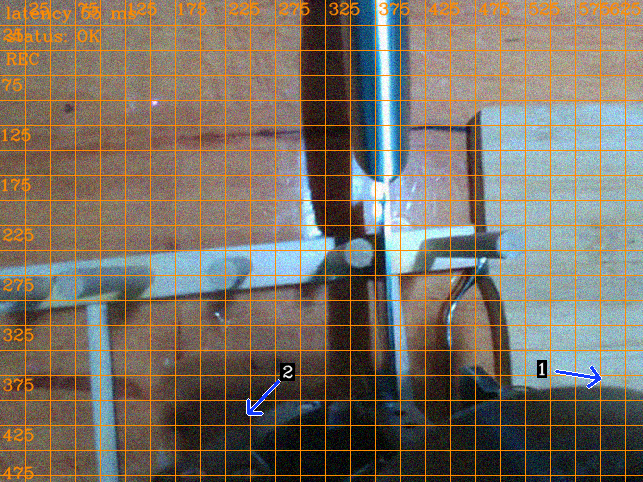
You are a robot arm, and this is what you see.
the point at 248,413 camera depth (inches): 11.0
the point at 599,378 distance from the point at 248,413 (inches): 6.3
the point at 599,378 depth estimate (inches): 10.8
